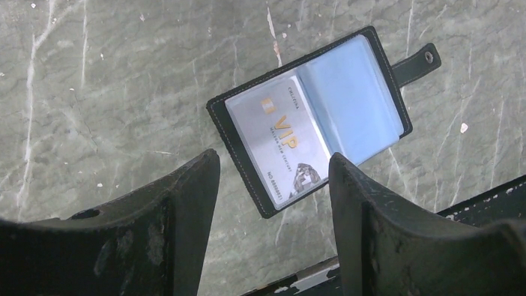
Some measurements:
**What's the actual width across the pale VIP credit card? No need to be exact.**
The real width of the pale VIP credit card is roughly 2 inches.

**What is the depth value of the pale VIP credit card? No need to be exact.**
From where the picture was taken, the pale VIP credit card is about 10 inches away.

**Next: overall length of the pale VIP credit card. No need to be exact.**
In the real world, the longest dimension of the pale VIP credit card is about 4 inches.

